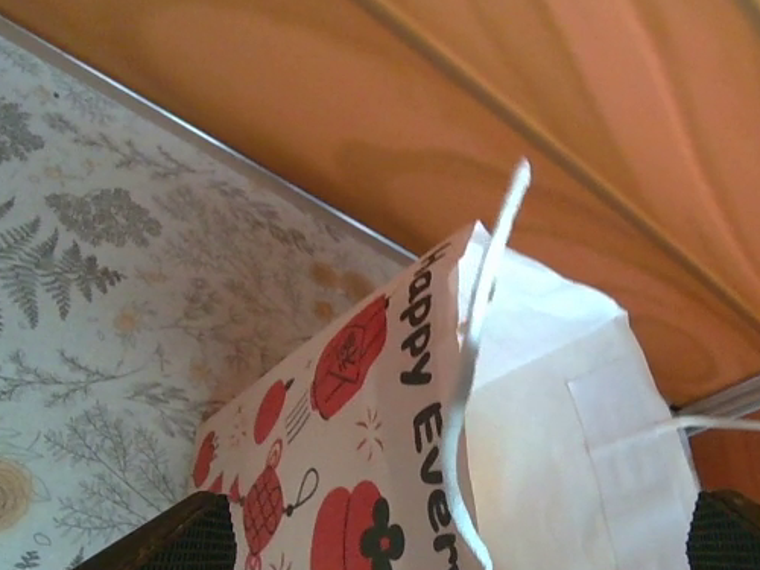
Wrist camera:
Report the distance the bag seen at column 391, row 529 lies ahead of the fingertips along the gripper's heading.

Approx. 3.1 inches.

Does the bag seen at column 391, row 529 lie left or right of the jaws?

It's left for the bag seen at column 391, row 529.

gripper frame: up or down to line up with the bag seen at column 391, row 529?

It's down in the gripper's frame.

